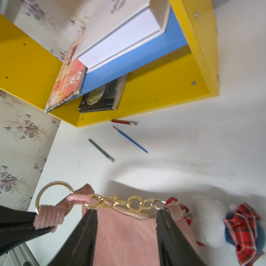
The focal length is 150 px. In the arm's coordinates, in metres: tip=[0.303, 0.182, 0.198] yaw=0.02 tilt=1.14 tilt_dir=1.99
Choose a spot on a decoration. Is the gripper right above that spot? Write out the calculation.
Decoration: at (241, 227)
Spot straight below the gripper: (205, 222)
Gap right in the picture ≈ 0.044 m
Gap up in the picture ≈ -0.006 m
Picture right, in the arm's axes = (cos(yaw), sin(yaw)) = (cos(0.02), sin(0.02)) = (1.000, 0.020)
Picture up, in the arm's axes = (-sin(yaw), cos(yaw)) = (-0.020, 1.000)
Move = gap right × picture right + gap up × picture up = 0.044 × (1.000, 0.020) + (-0.006) × (-0.020, 1.000) = (0.044, -0.005) m
Goal = tip + move = (0.303, 0.182) + (0.044, -0.005) = (0.347, 0.177) m
Length of the move = √(0.044² + (-0.005)²) = 0.044 m
Lined up (within 0.02 m)? 0.044 ≥ 0.02, so no
